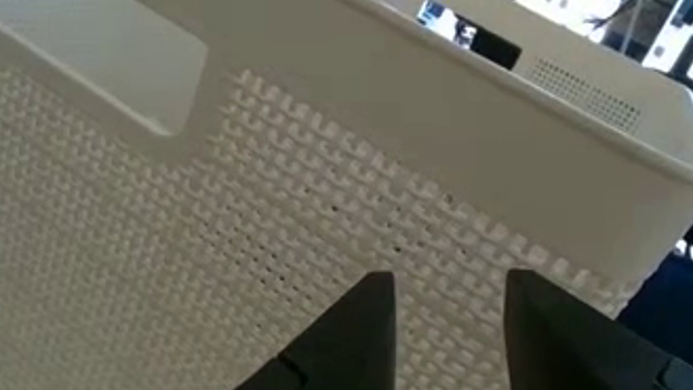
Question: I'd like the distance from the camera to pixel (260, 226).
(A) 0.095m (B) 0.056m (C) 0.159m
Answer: C

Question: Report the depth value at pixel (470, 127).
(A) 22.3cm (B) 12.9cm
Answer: B

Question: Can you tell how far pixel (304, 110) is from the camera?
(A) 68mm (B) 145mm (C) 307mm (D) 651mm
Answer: B

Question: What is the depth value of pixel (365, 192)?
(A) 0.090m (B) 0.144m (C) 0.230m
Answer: B

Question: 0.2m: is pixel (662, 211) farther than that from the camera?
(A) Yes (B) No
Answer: B

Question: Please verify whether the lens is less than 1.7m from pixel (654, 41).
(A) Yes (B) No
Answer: A

